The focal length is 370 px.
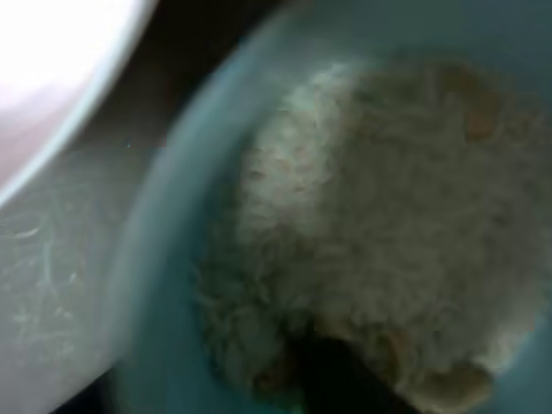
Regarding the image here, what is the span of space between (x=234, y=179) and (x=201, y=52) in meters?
0.029

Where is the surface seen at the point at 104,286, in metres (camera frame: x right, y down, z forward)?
(-0.044, 0.020, 0.091)

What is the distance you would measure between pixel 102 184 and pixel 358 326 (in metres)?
0.069

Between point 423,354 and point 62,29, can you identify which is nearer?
point 62,29

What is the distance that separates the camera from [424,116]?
88mm

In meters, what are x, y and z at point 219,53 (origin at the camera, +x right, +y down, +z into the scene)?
(-0.013, -0.034, 0.081)

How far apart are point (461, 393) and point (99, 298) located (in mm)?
95

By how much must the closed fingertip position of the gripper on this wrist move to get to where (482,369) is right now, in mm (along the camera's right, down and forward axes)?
(62, 7, 6)

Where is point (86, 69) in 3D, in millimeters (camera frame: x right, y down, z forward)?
(-41, -30, 76)

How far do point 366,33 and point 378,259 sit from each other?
5.0 cm

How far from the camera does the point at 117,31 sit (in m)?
0.076

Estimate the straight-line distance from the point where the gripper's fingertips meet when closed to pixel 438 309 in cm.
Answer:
5.1

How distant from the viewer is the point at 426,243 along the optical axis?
9.2 cm

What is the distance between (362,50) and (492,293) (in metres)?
0.067

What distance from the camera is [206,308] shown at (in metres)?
0.086

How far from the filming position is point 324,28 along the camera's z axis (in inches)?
3.21

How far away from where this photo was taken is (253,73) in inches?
3.13

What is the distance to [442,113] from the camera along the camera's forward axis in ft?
0.290

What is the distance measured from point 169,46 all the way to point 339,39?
0.037 metres

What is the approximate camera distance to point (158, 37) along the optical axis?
0.078 metres

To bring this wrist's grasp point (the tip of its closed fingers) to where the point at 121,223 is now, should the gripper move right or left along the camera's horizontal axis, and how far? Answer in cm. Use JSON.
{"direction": "left", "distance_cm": 2.7}

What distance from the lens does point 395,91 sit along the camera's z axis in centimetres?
8.6
